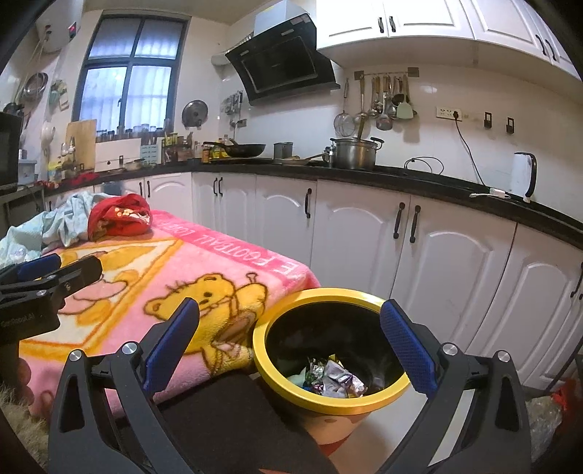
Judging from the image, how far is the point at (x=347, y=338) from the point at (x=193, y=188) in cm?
approximately 168.1 centimeters
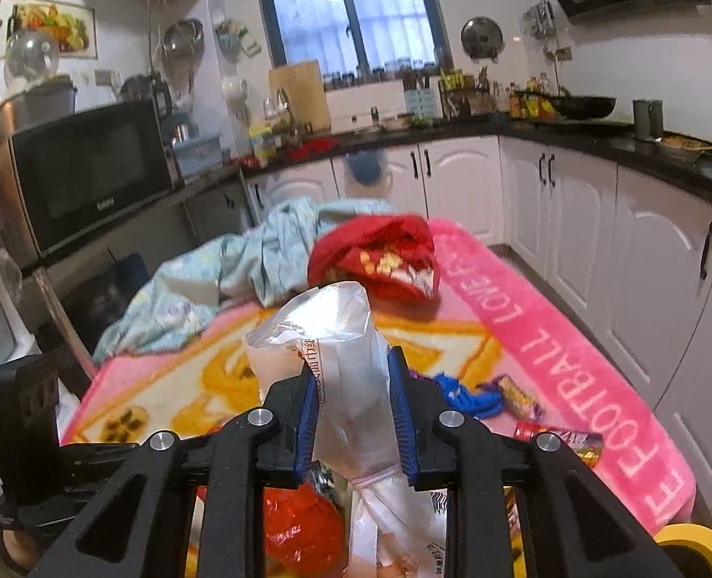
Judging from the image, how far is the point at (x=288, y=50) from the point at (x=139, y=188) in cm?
approximately 175.7 centimeters
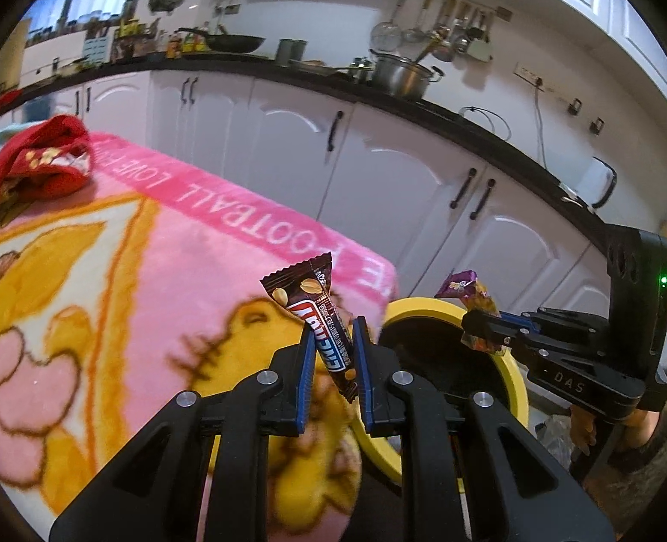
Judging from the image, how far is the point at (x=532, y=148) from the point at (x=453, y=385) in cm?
approximately 108.3 centimeters
